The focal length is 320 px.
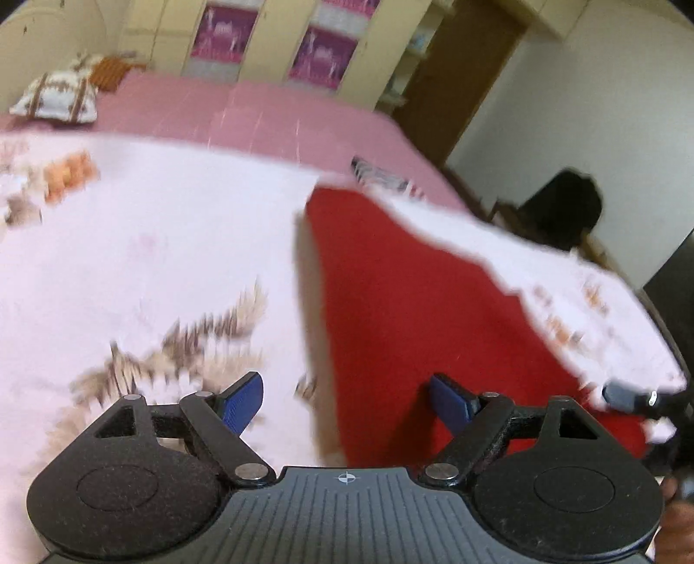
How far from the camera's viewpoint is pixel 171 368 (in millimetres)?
175

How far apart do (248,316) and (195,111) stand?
48.54 inches

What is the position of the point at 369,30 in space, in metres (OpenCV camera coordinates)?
(0.156, -1.959, 1.713)

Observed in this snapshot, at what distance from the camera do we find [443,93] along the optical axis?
263.5 centimetres

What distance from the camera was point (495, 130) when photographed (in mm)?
2713

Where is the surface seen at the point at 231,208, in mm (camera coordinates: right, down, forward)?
(-105, -89, 275)

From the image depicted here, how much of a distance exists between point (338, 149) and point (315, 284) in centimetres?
94.7

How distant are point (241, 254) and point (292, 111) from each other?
1.235 m

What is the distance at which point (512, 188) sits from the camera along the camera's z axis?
258.7cm

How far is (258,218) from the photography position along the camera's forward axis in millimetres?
281

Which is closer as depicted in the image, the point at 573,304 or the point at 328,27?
the point at 573,304

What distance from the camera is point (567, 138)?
197.7 cm

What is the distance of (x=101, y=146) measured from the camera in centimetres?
25.5

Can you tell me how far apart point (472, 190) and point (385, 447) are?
3417mm

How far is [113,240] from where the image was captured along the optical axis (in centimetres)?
20.2

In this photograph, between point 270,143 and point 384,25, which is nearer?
point 270,143

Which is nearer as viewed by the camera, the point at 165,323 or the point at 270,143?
the point at 165,323

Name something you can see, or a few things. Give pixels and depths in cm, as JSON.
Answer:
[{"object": "floral bed sheet", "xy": [152, 243], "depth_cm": 21.6}]
